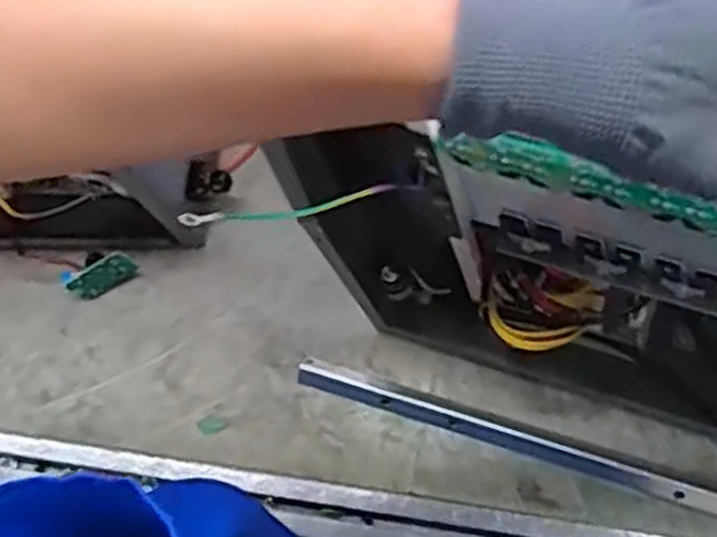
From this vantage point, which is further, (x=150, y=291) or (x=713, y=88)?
(x=150, y=291)

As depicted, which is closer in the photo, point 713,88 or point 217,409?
point 713,88

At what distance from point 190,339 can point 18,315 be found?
0.455 ft

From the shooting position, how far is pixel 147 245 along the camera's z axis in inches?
28.24

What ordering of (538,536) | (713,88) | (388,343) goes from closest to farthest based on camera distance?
(713,88)
(538,536)
(388,343)

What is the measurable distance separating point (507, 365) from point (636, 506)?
0.448ft

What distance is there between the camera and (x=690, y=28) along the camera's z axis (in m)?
0.23

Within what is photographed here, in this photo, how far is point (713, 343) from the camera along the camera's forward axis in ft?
1.86

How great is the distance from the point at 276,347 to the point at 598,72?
46.4 cm

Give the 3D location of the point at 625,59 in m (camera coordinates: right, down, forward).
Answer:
(0.076, -0.060, 0.233)

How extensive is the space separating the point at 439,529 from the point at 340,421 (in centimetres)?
10.8

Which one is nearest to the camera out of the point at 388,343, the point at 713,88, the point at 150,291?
the point at 713,88

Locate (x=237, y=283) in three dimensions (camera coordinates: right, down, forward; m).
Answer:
(-0.088, 0.013, 0.698)

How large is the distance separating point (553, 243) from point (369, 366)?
20.7 cm

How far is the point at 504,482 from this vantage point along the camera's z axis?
23.05 inches

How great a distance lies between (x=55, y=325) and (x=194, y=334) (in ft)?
0.36

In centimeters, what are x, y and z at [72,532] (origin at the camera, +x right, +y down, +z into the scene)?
(-8.2, 7.9, 27.5)

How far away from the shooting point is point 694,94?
0.23m

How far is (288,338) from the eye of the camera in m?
0.67

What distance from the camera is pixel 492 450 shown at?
0.59 meters

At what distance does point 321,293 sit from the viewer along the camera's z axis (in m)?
0.70

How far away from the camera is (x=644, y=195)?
38.0 centimetres
